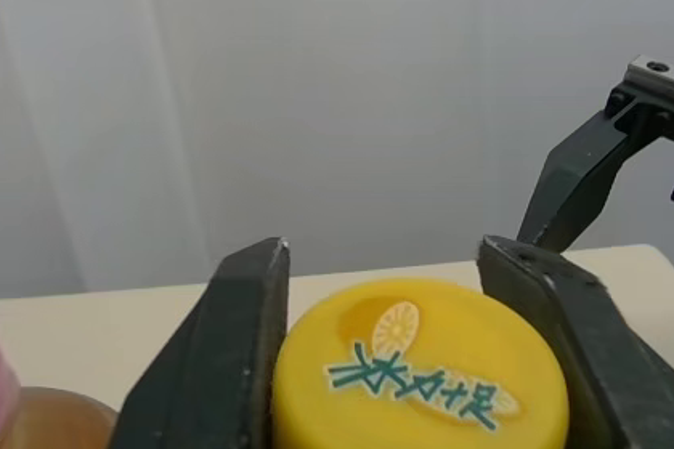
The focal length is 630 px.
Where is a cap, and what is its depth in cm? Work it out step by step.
Location: (419, 396)
Endpoints: (273, 429), (565, 429)
Apparent span = 565 - 273 = 292 px
Actual span ≈ 2.9 cm
Depth = focal length * actual span / apparent span = 630 * 2.9 / 292 = 6.3 cm
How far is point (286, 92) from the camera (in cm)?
83.8
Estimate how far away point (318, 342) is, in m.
0.07
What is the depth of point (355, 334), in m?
0.07
